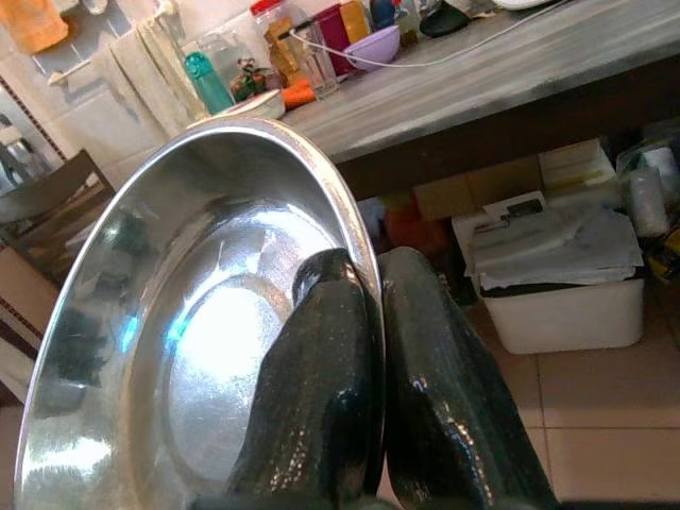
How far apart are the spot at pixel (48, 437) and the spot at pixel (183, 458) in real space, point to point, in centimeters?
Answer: Straight-line distance, the spot at pixel (48, 437) to the spot at pixel (183, 458): 5.8 cm.
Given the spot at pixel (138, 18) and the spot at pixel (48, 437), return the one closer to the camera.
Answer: The spot at pixel (138, 18) and the spot at pixel (48, 437) differ in depth, and the closer of them is the spot at pixel (48, 437).
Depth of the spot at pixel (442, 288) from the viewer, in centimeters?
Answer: Relative to the camera, the spot at pixel (442, 288) sits at a depth of 7.8 cm.
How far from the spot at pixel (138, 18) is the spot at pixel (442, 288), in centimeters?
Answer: The segment joining the spot at pixel (442, 288) and the spot at pixel (138, 18) has a length of 143.6 cm.
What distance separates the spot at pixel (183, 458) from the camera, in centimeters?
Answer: Relative to the camera, the spot at pixel (183, 458) sits at a depth of 16.0 cm.
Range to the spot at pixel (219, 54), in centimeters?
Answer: The range from the camera to the spot at pixel (219, 54) is 115.6 cm.
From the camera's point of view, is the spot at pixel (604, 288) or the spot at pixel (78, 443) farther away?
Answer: In terms of distance to the camera, between the spot at pixel (78, 443) and the spot at pixel (604, 288) the larger belongs to the spot at pixel (604, 288).
